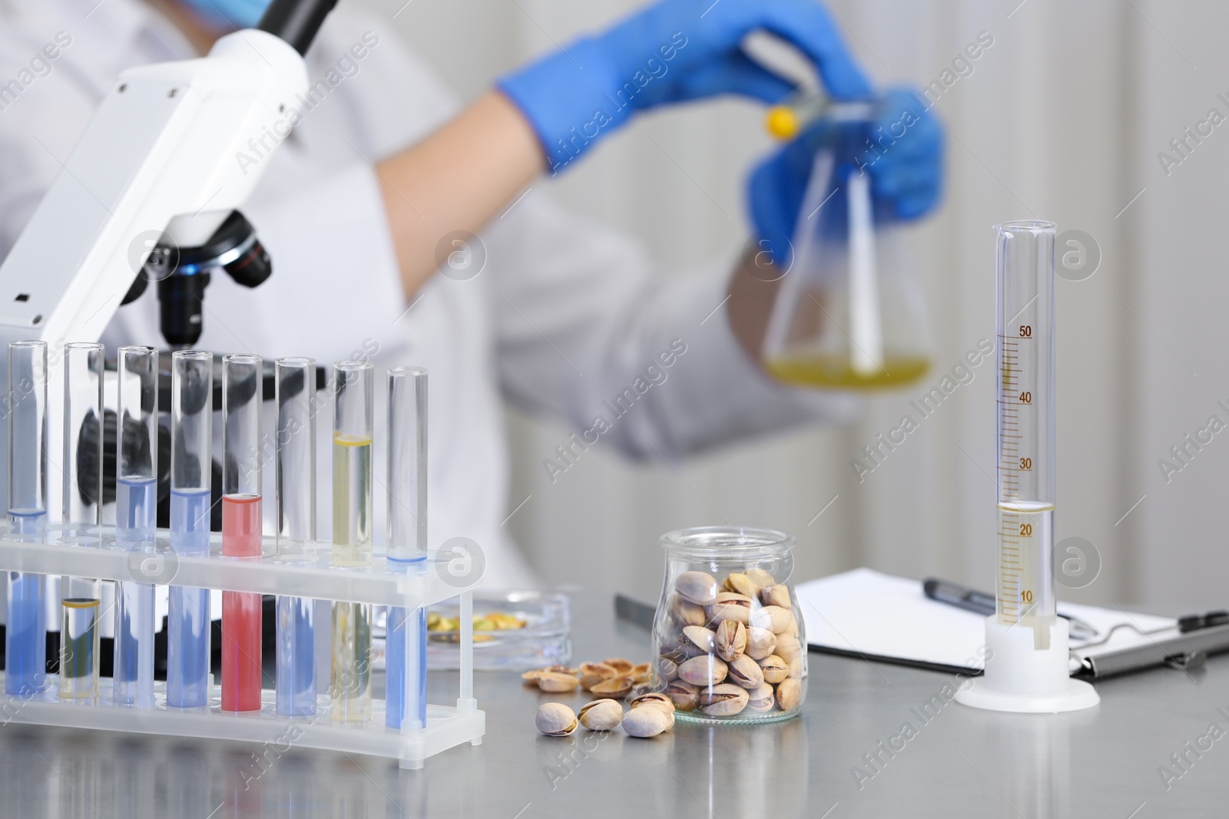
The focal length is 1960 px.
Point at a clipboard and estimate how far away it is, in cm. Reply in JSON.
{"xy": [943, 628], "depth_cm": 99.4}
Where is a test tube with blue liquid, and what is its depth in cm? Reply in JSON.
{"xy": [407, 546], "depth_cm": 80.5}
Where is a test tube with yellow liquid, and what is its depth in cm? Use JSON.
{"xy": [352, 536], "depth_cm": 80.5}
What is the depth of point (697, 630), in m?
0.835
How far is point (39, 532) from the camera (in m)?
0.839
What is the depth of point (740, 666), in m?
0.833
